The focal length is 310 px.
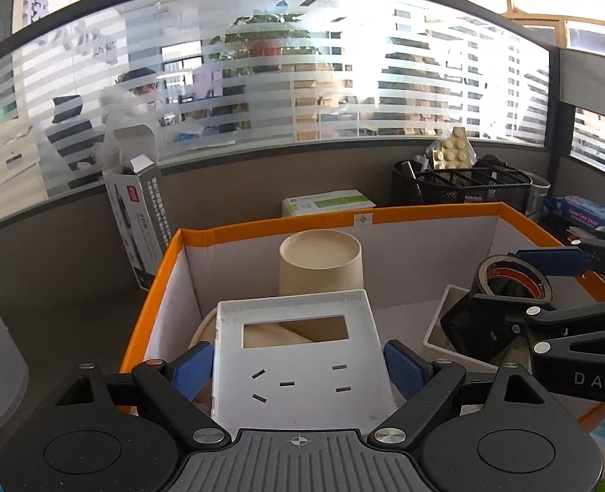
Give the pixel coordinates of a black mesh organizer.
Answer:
(461,187)

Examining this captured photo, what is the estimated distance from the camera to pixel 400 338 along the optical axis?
0.24 metres

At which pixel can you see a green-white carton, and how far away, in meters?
(327,202), 0.336 meters

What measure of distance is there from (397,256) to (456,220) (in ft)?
0.20

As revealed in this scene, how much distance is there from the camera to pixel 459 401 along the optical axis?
7.7 centimetres

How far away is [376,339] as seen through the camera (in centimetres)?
14.7

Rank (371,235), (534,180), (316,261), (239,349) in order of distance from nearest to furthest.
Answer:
(239,349) → (316,261) → (371,235) → (534,180)

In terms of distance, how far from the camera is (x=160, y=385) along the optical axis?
7.6 cm

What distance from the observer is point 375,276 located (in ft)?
0.83

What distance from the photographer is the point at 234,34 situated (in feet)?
0.84

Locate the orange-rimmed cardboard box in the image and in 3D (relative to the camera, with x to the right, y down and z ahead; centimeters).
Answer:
(275, 227), at (-1.9, -1.4, 22.2)

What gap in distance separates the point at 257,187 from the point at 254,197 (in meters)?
0.01

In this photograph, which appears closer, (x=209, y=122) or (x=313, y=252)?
(x=313, y=252)

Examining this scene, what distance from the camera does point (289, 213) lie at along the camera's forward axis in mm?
330

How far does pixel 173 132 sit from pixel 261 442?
30.7 cm

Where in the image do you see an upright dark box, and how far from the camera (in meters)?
[140, 220], 0.254 meters

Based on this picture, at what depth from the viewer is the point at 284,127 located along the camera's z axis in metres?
0.32

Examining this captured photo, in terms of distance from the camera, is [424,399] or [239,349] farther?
[239,349]

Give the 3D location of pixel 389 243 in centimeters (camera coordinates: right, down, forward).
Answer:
(6.9, -0.2, 24.0)

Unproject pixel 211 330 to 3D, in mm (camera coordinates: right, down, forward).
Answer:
(-51, 47, 165)

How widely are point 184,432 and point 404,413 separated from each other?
53 mm

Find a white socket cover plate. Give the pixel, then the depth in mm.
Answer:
[300,366], 138 mm

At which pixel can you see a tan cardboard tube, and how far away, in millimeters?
(320,266), 185 millimeters
